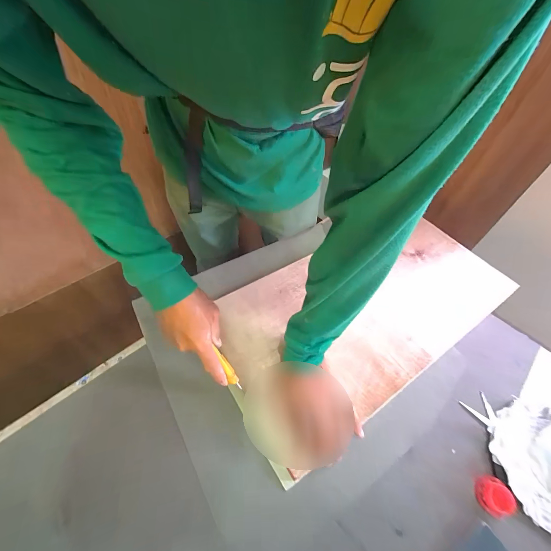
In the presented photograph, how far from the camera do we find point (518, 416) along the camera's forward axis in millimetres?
428

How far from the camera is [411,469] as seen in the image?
38.1 centimetres

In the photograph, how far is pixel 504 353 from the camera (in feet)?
1.654

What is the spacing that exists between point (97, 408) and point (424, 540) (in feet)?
1.653

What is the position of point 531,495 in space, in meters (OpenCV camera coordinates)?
(0.343, 0.294, 0.355)

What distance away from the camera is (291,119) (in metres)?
0.282

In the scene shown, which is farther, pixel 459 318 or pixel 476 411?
pixel 459 318

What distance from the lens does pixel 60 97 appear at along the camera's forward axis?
246 millimetres

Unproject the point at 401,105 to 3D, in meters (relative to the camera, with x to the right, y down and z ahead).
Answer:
(0.084, -0.113, 0.177)

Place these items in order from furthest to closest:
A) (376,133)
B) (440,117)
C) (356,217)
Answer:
(356,217) > (376,133) > (440,117)

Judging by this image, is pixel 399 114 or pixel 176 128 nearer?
pixel 399 114

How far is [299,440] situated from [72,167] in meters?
0.422

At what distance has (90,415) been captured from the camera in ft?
1.413

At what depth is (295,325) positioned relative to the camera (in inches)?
15.25

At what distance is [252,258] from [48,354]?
0.605m

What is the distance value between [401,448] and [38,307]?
2.769ft

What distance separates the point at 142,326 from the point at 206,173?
290 millimetres

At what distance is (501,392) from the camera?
448 millimetres

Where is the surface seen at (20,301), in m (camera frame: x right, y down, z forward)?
(-0.584, 0.060, 0.607)

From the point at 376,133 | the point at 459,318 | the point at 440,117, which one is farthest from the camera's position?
the point at 459,318

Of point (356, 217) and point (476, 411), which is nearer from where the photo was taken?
point (356, 217)

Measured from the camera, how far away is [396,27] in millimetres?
162

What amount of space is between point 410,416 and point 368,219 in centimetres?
36.5
